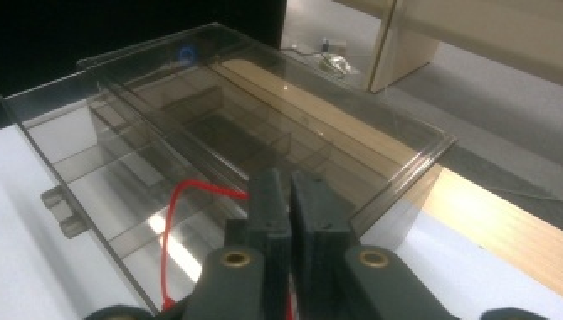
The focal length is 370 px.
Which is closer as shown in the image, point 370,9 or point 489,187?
point 489,187

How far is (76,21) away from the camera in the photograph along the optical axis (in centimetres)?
79.5

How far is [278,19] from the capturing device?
130.1 centimetres

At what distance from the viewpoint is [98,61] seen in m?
0.267

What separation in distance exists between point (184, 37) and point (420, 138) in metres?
0.205

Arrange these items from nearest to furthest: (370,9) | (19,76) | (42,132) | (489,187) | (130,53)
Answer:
(42,132) < (130,53) < (19,76) < (489,187) < (370,9)

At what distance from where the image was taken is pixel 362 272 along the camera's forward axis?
0.218ft

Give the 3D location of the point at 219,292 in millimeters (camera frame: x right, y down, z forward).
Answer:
(-10, 22, 60)

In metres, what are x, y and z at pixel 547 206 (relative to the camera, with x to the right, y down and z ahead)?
(0.888, 0.157, 1.291)

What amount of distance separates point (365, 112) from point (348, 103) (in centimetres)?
1.4

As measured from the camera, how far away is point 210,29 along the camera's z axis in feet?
1.067

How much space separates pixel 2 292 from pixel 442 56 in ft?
7.383

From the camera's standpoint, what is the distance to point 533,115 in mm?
1708

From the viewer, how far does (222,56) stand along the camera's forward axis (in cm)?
33.0

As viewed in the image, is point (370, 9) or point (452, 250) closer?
point (452, 250)

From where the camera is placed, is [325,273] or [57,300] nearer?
[325,273]

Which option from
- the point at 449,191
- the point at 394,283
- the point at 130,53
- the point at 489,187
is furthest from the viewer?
the point at 489,187

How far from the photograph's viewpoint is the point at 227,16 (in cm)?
112.3

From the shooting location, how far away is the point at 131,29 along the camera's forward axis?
0.907 metres

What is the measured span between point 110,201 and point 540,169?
1576mm

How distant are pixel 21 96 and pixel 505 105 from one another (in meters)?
1.938

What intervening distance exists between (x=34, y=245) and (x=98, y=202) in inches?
2.24

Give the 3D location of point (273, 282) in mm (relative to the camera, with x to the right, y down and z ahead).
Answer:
(-2, 25, 75)
